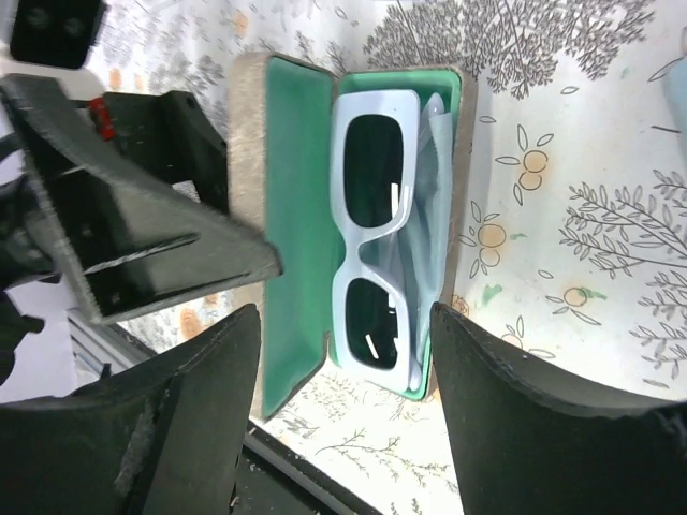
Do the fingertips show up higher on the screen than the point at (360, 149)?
No.
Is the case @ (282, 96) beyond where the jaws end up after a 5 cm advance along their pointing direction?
Yes.
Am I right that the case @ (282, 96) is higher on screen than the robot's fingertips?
Yes.
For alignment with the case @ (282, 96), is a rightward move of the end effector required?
No.
